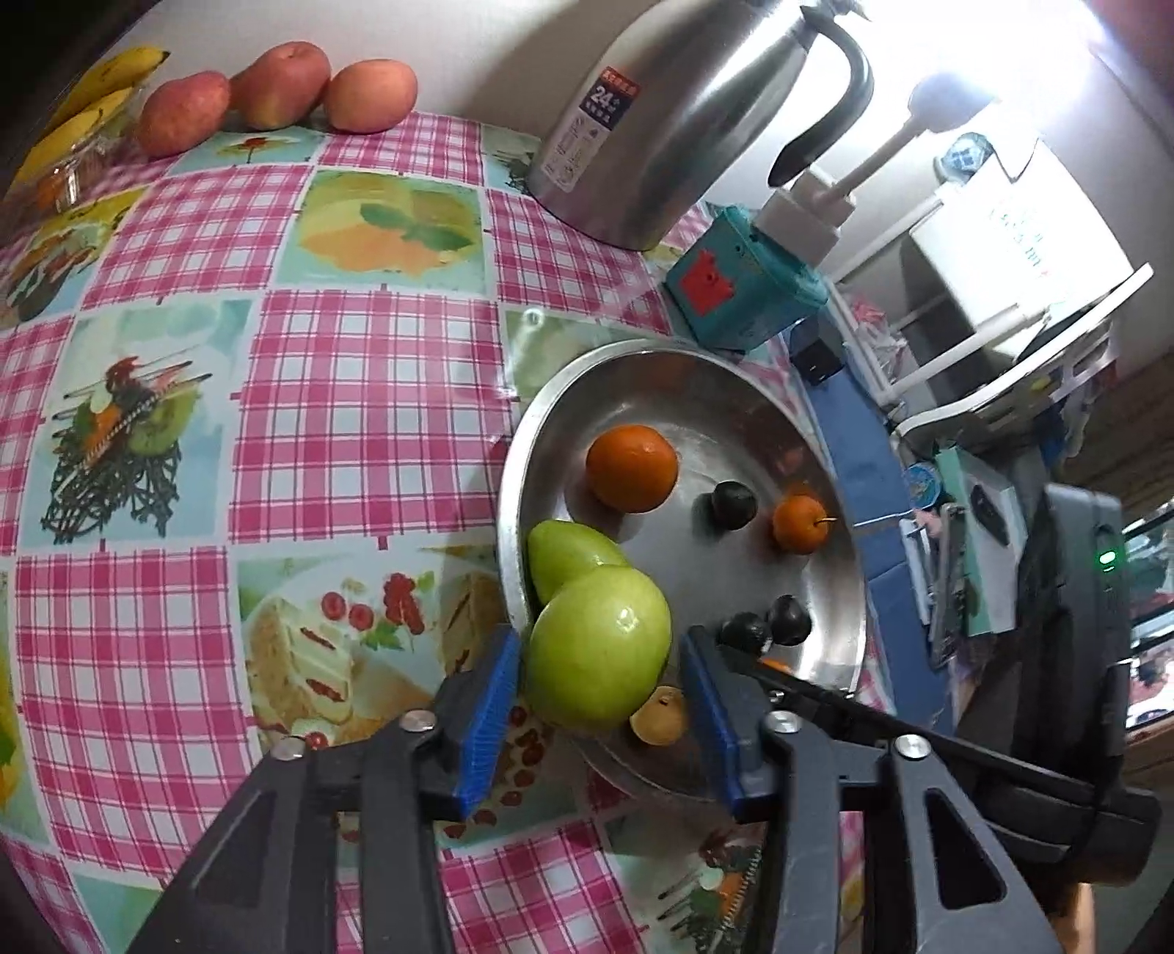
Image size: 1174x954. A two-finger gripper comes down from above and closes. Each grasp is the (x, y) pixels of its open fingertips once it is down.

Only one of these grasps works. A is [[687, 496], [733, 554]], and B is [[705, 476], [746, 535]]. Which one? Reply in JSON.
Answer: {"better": "B", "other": "slips"}

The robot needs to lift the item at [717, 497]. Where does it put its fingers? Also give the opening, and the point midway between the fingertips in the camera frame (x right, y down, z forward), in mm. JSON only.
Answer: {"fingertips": [[707, 469], [743, 547]], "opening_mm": 48, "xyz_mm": [73, -5, 244]}

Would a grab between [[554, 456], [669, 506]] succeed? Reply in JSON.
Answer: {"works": true}

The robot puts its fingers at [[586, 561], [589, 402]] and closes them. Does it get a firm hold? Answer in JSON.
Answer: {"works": false, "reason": "blocked"}

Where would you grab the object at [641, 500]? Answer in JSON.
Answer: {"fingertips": [[577, 426], [655, 535]]}

